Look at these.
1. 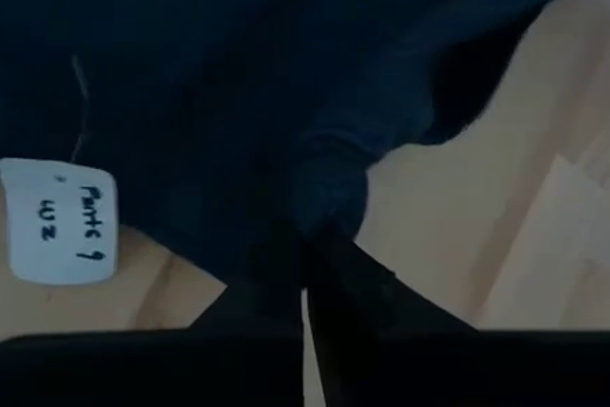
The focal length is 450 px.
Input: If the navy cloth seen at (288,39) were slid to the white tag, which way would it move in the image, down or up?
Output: Down
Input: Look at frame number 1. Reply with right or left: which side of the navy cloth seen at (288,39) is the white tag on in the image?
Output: Left
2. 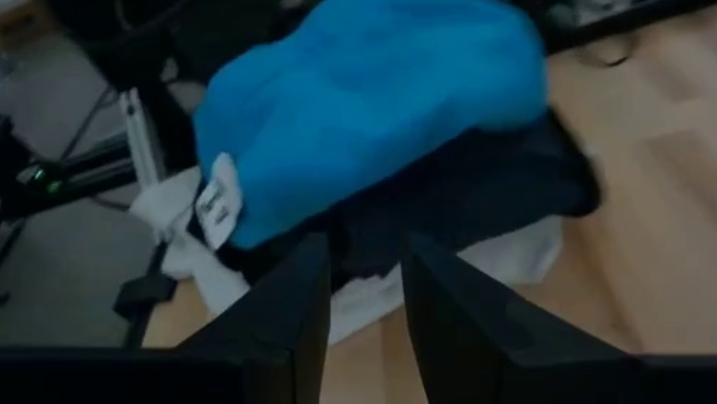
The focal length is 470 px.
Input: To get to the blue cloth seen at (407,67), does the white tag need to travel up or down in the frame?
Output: Up
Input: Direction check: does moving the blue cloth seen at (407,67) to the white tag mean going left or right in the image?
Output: Left
